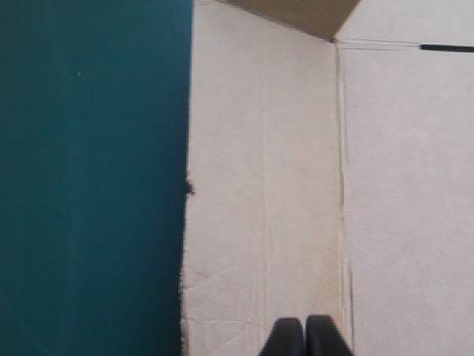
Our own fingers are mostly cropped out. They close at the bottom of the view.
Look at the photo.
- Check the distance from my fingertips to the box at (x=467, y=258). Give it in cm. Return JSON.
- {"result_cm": 21.4}
